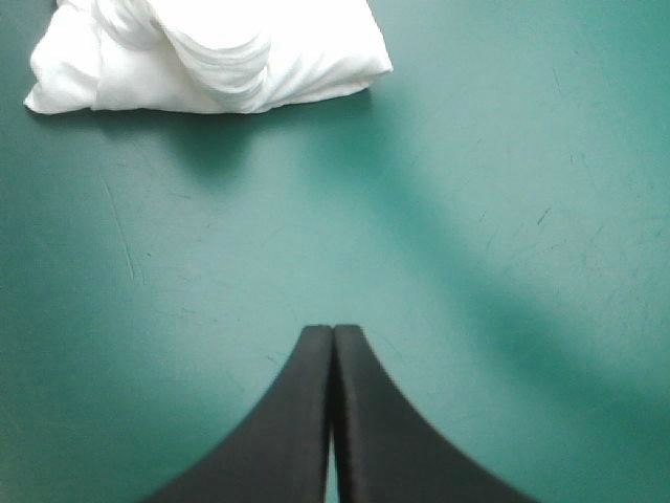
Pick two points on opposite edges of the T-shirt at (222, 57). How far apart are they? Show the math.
True span ≈ 23.9 cm
Edge pixels: (30, 57), (388, 57)
Apparent span = 388 - 30 = 358 px
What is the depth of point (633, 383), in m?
0.383
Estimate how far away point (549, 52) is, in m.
0.472
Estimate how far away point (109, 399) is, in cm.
29.9
